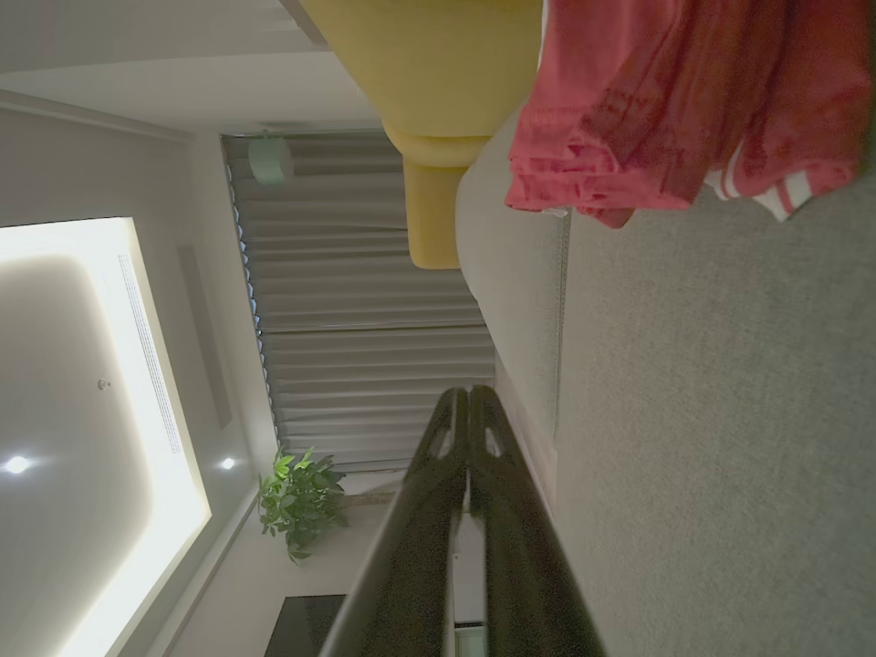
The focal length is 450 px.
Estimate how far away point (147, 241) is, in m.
2.787
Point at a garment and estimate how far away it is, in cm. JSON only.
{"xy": [682, 99], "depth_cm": 11.9}
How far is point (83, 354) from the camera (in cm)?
212.4
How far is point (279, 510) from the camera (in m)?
3.343
